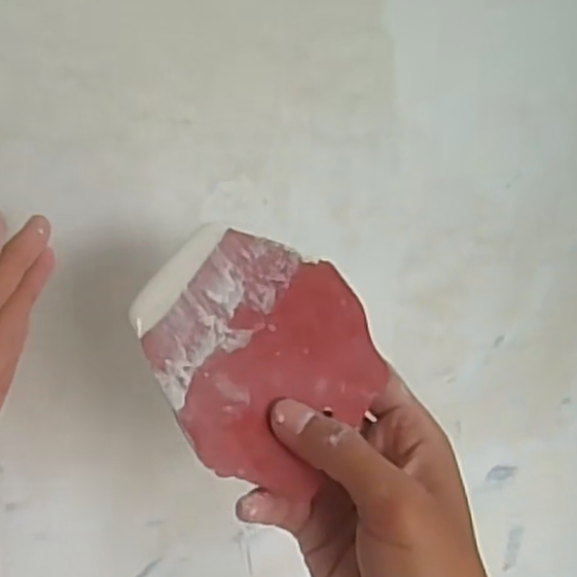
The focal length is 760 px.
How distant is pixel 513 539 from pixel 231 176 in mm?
481

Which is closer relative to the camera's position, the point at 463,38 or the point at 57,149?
the point at 57,149

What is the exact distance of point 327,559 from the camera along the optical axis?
32.4 cm

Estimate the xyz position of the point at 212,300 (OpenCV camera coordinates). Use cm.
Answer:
(-3.1, 0.5, 30.8)

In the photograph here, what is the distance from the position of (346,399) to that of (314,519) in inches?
2.08

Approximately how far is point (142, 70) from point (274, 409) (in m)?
0.189

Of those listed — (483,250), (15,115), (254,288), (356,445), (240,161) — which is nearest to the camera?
(356,445)

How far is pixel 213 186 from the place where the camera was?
424 millimetres

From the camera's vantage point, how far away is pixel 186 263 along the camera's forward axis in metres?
0.307

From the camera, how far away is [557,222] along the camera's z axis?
1.976ft

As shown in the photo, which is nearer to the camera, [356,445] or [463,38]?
[356,445]

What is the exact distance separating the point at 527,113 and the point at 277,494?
363mm

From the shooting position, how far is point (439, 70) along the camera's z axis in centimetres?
47.9

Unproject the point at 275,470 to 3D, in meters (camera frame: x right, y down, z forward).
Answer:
(-0.006, 0.071, 0.299)

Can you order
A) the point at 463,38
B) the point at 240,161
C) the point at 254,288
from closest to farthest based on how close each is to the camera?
1. the point at 254,288
2. the point at 240,161
3. the point at 463,38

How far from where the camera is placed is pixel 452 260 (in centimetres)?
54.9

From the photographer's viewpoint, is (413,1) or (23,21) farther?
(413,1)

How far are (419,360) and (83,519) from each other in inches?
10.19

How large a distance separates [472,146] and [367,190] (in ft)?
0.312

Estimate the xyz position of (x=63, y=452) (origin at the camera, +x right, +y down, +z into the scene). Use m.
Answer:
(-0.126, 0.091, 0.420)

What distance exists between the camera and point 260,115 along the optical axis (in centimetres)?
42.1

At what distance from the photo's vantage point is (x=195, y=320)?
302 mm

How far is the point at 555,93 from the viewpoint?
0.556 m
